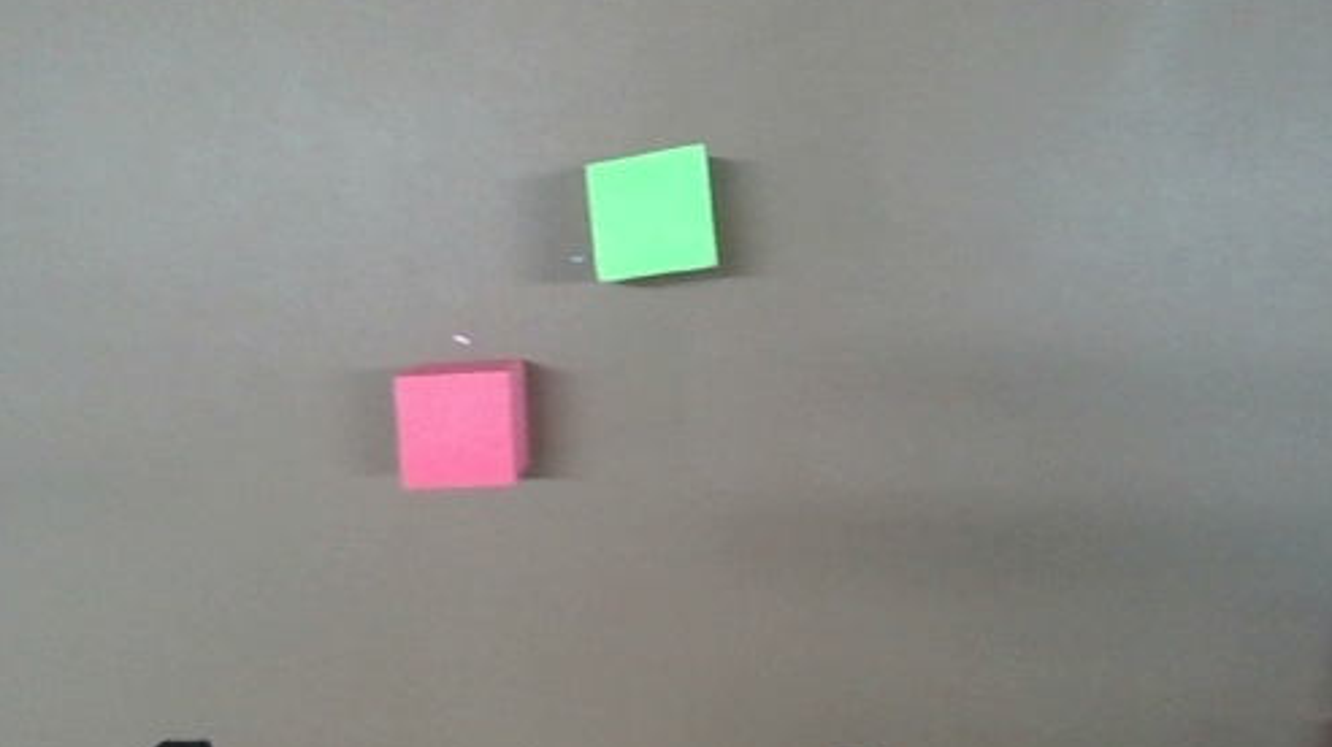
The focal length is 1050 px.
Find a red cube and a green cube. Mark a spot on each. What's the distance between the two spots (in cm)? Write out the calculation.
Red cube: at (456, 426), depth ≈ 55.8 cm
Green cube: at (653, 212), depth ≈ 53.2 cm
Offset across the image ≈ 15.0 cm
Depth offset = 55.8 - 53.2 = 2.6 cm
Total distance = sqrt(offset across the image^2 + depth offset^2) = sqrt(15.0^2 + 2.6^2) = 15.2 cm
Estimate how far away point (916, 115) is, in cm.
56.4
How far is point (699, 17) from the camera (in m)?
0.56
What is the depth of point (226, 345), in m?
0.61
